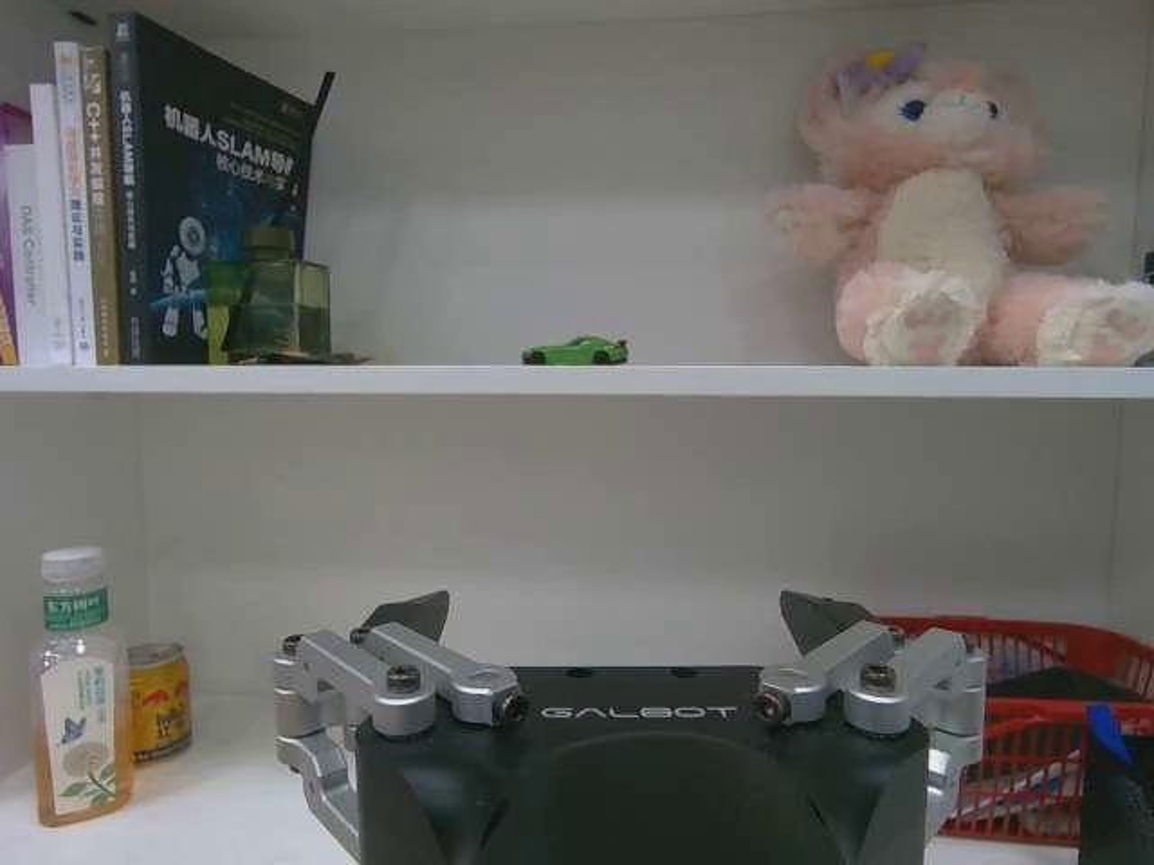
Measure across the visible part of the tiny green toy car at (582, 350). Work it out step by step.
Actual span: about 7.9 cm
Opposite edges: (525, 350), (628, 350)
Span in the image = 628 - 525 = 103 px
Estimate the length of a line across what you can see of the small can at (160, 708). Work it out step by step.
Actual span: about 9.6 cm
Opposite edges: (159, 644), (162, 756)
Span in the image = sqrt((162 - 159)^2 + (756 - 644)^2) = 112 px
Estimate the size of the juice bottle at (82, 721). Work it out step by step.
Actual span: about 20.8 cm
Opposite edges: (74, 548), (87, 818)
Span in the image = sqrt((87 - 74)^2 + (818 - 548)^2) = 270 px
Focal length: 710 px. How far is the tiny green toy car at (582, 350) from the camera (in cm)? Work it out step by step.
Distance = focal length * actual span / span in the image = 710 * 7.9 / 103 = 54.5 cm
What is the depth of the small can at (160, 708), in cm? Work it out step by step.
Distance = focal length * actual span / span in the image = 710 * 9.6 / 112 = 60.9 cm
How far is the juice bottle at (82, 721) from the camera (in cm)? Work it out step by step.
Distance = focal length * actual span / span in the image = 710 * 20.8 / 270 = 54.7 cm
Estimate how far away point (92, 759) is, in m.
0.538
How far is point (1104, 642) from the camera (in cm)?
62.5
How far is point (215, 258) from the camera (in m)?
0.598
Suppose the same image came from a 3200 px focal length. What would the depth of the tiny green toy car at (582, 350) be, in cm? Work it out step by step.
Distance = focal length * actual span / span in the image = 3200 * 7.9 / 103 = 245.4 cm
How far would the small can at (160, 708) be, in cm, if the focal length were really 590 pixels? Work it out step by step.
Distance = focal length * actual span / span in the image = 590 * 9.6 / 112 = 50.6 cm
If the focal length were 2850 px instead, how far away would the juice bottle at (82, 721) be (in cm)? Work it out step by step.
Distance = focal length * actual span / span in the image = 2850 * 20.8 / 270 = 219.6 cm
